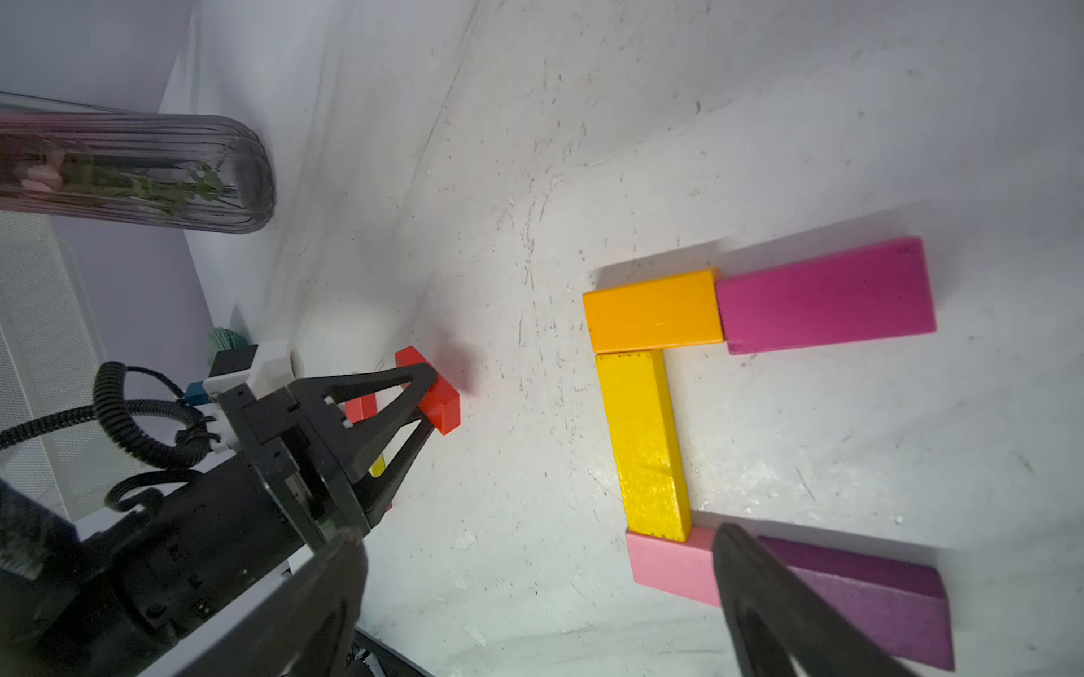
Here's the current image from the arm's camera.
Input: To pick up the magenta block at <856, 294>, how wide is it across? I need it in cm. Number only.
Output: 3
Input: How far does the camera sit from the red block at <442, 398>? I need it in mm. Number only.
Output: 252
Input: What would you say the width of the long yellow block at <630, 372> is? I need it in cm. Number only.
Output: 3
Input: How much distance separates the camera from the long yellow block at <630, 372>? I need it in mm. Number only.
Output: 182
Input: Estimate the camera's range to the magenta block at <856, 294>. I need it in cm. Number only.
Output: 13
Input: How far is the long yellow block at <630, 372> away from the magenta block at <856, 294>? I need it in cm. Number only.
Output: 9
